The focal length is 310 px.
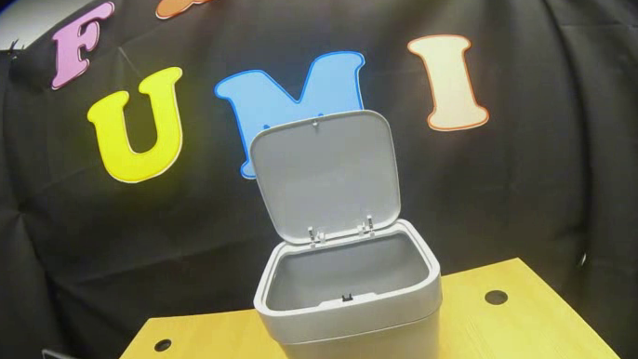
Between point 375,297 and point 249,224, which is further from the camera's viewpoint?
point 249,224

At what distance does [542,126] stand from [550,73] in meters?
0.193

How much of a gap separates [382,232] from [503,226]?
51.0 cm

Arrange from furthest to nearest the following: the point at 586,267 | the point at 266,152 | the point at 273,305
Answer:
1. the point at 586,267
2. the point at 266,152
3. the point at 273,305

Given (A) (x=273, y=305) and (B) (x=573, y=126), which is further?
(B) (x=573, y=126)

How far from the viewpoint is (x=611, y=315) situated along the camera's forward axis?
0.460 meters

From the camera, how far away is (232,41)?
2.145 ft

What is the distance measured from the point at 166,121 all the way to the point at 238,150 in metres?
0.216

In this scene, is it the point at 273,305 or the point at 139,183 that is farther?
the point at 139,183

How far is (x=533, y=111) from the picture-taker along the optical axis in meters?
0.636

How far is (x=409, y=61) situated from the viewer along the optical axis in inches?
25.87

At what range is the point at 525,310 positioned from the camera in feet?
1.514

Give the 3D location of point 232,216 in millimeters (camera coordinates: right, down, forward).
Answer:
(-221, 96, 731)

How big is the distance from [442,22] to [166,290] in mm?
1120

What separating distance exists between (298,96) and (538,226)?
76.6 cm

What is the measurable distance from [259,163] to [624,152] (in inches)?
33.79

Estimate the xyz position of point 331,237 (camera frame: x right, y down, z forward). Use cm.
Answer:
(1.8, 9.9, 43.9)

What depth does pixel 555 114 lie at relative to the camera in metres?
0.619

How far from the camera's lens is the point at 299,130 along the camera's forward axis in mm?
407

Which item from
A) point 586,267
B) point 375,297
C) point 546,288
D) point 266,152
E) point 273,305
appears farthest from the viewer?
point 586,267

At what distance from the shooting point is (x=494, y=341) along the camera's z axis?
404 millimetres

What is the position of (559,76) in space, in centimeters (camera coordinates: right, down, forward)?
(63.4, -39.0, 59.4)

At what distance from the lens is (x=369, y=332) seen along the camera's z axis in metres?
0.256
